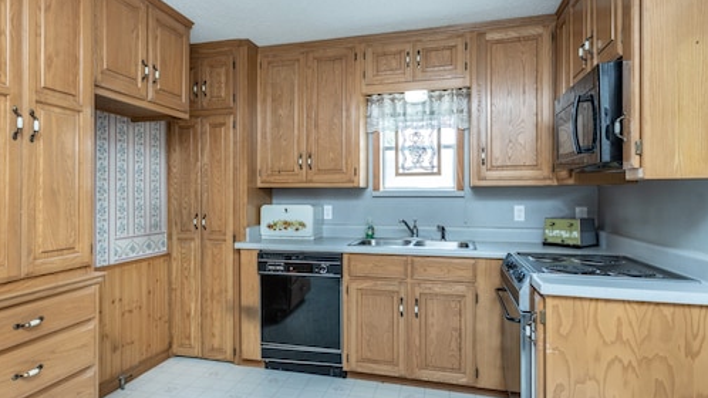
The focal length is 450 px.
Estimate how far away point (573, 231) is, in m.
2.83
